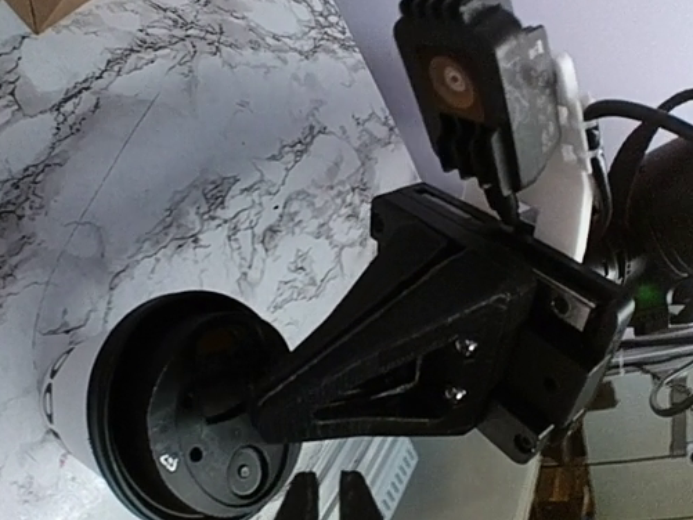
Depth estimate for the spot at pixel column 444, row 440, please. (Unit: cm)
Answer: 52.3 cm
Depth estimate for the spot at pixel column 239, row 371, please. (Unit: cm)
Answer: 15.4 cm
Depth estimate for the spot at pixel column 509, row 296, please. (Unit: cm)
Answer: 12.5 cm
